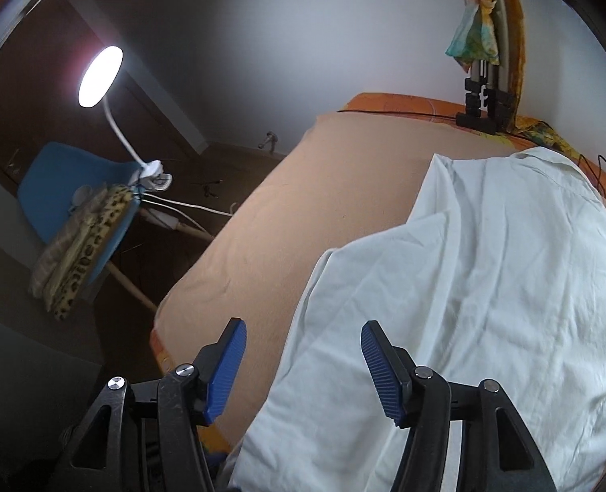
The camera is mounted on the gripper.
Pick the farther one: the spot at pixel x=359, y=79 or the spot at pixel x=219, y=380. The spot at pixel x=359, y=79.
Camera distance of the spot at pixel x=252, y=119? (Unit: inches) About 34.4 inches.
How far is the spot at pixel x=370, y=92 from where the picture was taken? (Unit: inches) About 17.8 inches.
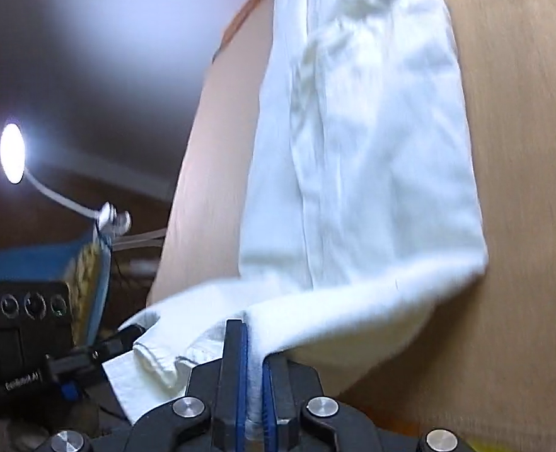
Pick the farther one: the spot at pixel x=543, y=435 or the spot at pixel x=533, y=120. The spot at pixel x=533, y=120.
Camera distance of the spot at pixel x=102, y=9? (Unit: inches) About 28.0 inches.
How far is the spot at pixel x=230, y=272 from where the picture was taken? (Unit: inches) About 14.2 inches.
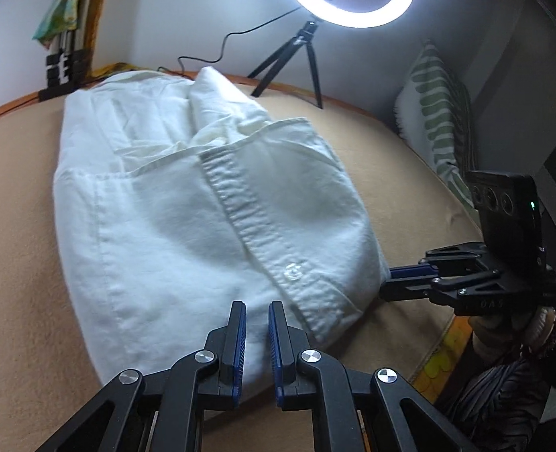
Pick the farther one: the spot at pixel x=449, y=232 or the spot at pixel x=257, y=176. The spot at pixel x=449, y=232.
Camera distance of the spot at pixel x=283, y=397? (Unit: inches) About 2.5 inches.
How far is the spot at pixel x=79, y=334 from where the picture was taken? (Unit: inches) About 3.8 inches.
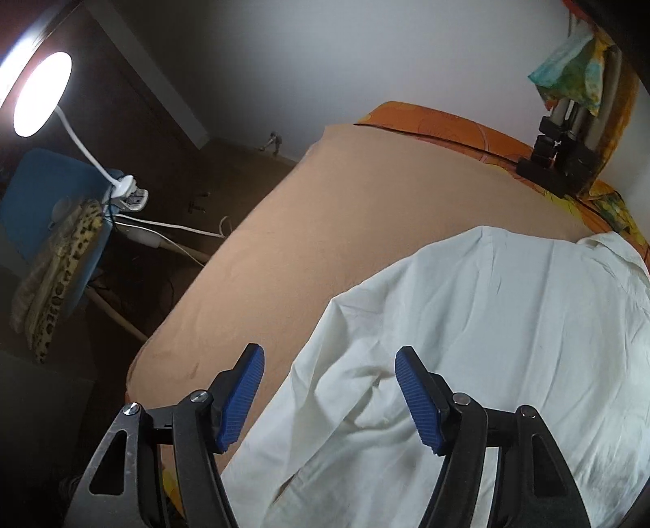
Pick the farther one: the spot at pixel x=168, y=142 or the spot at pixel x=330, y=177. The spot at pixel x=168, y=142.
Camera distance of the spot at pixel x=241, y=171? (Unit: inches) About 35.5 inches.
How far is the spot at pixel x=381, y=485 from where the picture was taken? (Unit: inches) About 5.2 inches.
